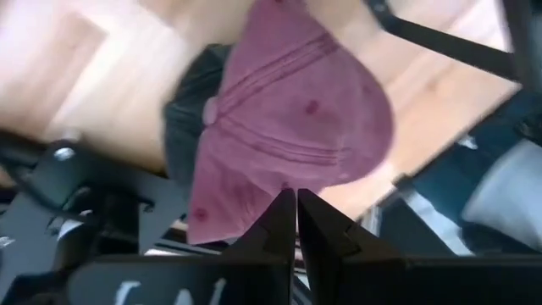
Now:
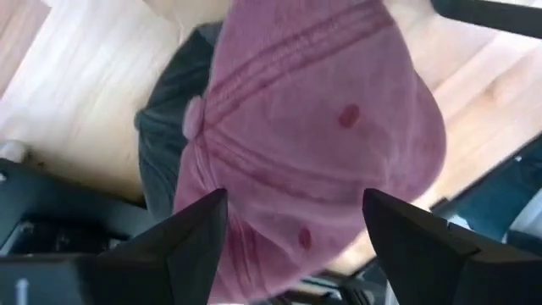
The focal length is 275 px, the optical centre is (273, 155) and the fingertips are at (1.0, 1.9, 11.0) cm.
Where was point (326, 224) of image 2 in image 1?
[300, 178]
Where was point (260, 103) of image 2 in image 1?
[256, 101]
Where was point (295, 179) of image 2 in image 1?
[279, 147]
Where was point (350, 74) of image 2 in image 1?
[312, 82]
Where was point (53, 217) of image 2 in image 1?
[100, 184]
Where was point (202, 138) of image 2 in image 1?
[218, 123]
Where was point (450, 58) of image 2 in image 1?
[398, 60]
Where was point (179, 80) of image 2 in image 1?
[194, 82]
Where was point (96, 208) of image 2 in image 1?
[130, 178]
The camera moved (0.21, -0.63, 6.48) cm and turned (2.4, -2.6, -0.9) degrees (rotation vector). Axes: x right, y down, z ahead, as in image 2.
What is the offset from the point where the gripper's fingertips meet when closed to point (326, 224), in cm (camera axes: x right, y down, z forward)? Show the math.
In image 1: (300, 178)
Lens distortion: small
Corrected for the turn = (300, 178) rotated by (-2.4, 2.6, 0.9) degrees = (312, 190)
Shift in y = 190 − 224 = -34 px
Pixels from centre = 190 − 155 = 35 px
Depth = (focal length × move down − pixels from centre × move ahead) ÷ shift = (275 × (-0.63) − 35 × 6.48) ÷ (-34) = (-173.25 − 226.8) ÷ (-34) = -400.05 ÷ (-34) = 11.8 cm
Right of the camera = (x − centre x) × depth ÷ focal length = (326 − 273) × 11.8 ÷ 275 = 2.3 cm
Down from the camera = (y − centre y) × depth ÷ focal length = (224 − 155) × 11.8 ÷ 275 = 3.0 cm
From the fingertips = (right, down, depth) − fingertips = (2.3, 3.0, 11.8) − (1.0, 1.9, 11.0) = (1.3, 1.1, 0.8) cm
Between the fingers? maybe
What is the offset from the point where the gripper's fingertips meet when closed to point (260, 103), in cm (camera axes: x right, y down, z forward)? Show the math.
In image 1: (256, 101)
Lens distortion: small
Corrected for the turn = (256, 101) rotated by (-2.4, 2.6, 0.9) degrees = (269, 113)
Shift in y = 113 − 103 = 10 px
Pixels from centre = 113 − 155 = -42 px
Depth = (focal length × move down − pixels from centre × move ahead) ÷ shift = (275 × (-0.63) − (-42) × 6.48) ÷ 10 = (-173.25 − (-272.16)) ÷ 10 = 98.91 ÷ 10 = 9.9 cm
Right of the camera = (x − centre x) × depth ÷ focal length = (260 − 273) × 9.9 ÷ 275 = -0.5 cm
Down from the camera = (y − centre y) × depth ÷ focal length = (103 − 155) × 9.9 ÷ 275 = -1.9 cm
From the fingertips = (right, down, depth) − fingertips = (-0.5, -1.9, 9.9) − (1.0, 1.9, 11.0) = (-1.5, -3.8, -1.1) cm
Between the fingers? no
